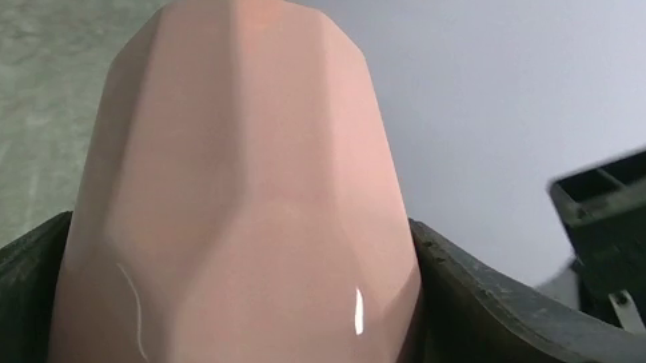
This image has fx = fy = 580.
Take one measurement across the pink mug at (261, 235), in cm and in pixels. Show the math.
Actual size ≈ 6.5 cm
Endpoints: (70, 235), (410, 235)
Size in the image = 410 - 70 = 340 px
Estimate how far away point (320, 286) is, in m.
0.092
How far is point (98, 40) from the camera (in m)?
0.567
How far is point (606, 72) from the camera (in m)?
0.710
